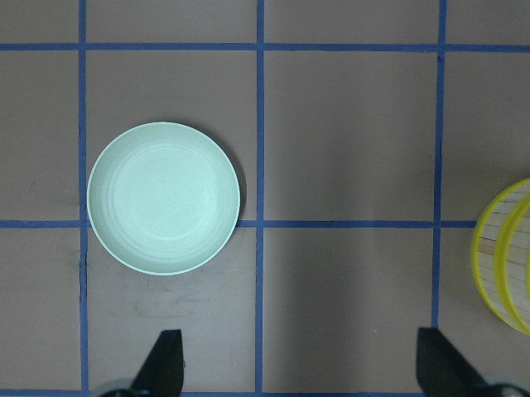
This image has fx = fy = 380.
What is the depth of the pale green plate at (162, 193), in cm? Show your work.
Real size ≈ 19.9 cm
Opposite edges: (109, 144), (216, 252)
Apparent size = √((216 - 109)² + (252 - 144)²) = 152 px
Depth = focal length · real size / apparent size = 380 · 19.9 / 152 = 49.7 cm
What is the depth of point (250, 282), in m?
0.529
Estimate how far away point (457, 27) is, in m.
0.520
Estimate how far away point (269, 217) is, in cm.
52.6
